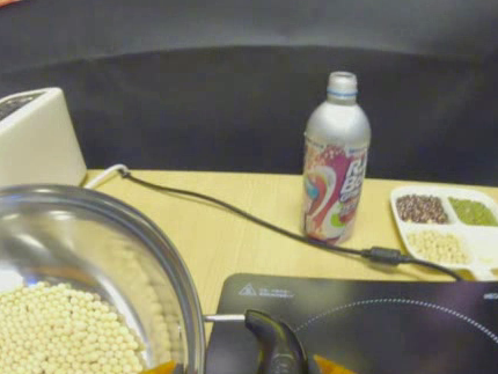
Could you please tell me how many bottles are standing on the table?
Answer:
There is one bottle on the table.
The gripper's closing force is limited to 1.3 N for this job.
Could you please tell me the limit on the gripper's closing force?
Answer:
1.3 N
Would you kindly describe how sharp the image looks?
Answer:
The image looks somewhat soft and low in resolution.
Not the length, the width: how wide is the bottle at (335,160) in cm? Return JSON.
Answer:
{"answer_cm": 7}
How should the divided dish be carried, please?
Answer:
Keep it level to avoid spills.
